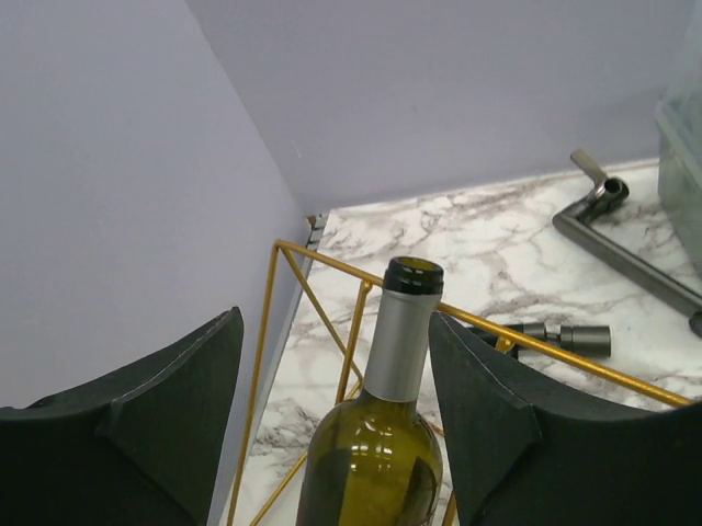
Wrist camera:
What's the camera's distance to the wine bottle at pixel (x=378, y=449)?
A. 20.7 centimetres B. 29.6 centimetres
A. 20.7 centimetres
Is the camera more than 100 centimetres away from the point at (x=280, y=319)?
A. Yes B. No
B. No
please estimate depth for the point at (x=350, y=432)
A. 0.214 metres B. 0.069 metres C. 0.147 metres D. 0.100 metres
A. 0.214 metres
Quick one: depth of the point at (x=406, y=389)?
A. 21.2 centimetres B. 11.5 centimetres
A. 21.2 centimetres
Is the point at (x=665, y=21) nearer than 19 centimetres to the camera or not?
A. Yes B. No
B. No
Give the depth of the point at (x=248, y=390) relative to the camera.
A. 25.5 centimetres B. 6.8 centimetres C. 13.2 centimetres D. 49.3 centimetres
D. 49.3 centimetres
